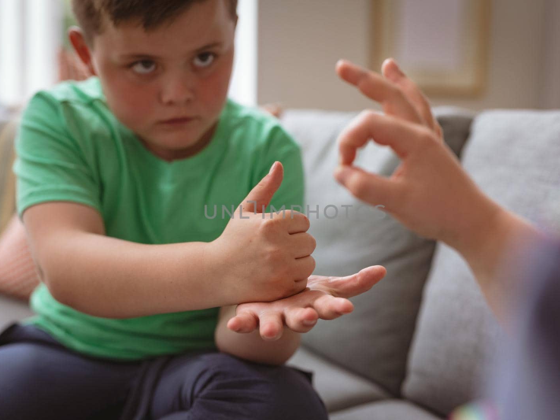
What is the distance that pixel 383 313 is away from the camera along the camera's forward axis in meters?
0.88

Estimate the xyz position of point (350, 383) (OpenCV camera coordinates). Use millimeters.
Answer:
(110, 272, 877)

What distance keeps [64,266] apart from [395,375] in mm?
556

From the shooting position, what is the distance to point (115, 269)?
532 millimetres

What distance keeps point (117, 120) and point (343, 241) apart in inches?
14.5

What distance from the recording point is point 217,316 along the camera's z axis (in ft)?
2.23

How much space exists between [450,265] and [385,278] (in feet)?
0.33

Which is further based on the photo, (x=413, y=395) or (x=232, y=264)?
(x=413, y=395)

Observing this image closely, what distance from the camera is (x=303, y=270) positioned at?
44 cm

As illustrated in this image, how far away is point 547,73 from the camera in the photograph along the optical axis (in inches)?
106

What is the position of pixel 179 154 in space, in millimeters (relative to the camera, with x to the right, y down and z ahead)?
(-110, -61, 620)

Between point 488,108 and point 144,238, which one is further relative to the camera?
point 488,108

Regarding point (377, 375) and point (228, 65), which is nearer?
point (228, 65)

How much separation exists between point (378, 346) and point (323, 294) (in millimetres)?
500

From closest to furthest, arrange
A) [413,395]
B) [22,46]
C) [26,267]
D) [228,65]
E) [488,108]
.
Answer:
[228,65] < [413,395] < [26,267] < [22,46] < [488,108]

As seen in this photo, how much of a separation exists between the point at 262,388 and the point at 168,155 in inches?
10.6

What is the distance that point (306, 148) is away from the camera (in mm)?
1130

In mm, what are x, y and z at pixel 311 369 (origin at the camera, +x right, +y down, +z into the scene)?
(50, 254, 891)

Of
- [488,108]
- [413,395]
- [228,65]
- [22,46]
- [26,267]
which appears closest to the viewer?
[228,65]

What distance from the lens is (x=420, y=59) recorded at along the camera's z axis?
2.02 meters

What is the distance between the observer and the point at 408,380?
853 mm

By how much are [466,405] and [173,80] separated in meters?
0.47

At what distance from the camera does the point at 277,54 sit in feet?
5.51
